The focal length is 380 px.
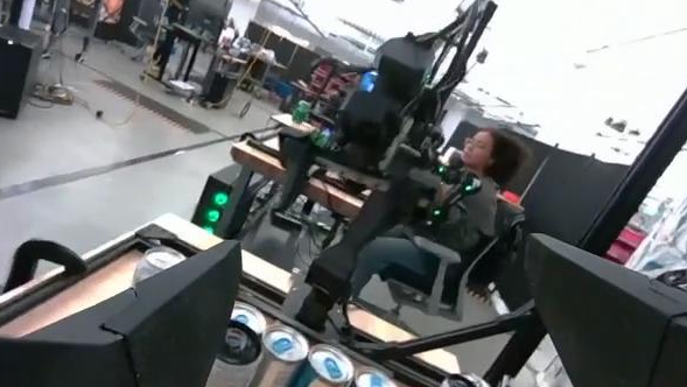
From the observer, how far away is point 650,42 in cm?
341.1

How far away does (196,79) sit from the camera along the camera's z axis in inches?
216.56

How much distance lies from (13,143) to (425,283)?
2.81 meters

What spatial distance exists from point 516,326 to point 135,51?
256.35 inches

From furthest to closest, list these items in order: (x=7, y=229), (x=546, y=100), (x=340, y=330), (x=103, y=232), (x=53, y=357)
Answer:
1. (x=546, y=100)
2. (x=103, y=232)
3. (x=7, y=229)
4. (x=340, y=330)
5. (x=53, y=357)

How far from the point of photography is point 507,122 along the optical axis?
15.817 ft

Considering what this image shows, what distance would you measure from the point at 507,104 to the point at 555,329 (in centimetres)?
523.4

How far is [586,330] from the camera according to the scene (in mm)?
82

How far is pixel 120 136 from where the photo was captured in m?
3.38

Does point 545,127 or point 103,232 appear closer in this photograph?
point 103,232

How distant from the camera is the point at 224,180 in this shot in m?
2.20

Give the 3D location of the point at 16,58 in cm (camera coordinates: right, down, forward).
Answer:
(-234.7, -96.8, 266.4)

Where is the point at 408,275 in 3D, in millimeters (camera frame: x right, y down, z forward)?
(329, 414, 1908)

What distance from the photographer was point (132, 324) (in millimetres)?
62

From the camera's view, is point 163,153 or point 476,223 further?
point 163,153

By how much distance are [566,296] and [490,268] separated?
219.4cm

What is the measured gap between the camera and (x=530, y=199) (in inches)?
158.31

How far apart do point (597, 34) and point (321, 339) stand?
15.110 feet

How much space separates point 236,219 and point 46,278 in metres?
1.63

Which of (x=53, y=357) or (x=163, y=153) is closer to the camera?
(x=53, y=357)

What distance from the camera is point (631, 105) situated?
3.93 metres

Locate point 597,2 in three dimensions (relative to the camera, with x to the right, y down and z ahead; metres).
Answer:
(2.283, -1.712, 3.364)

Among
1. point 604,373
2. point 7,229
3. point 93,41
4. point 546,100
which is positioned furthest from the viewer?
point 93,41
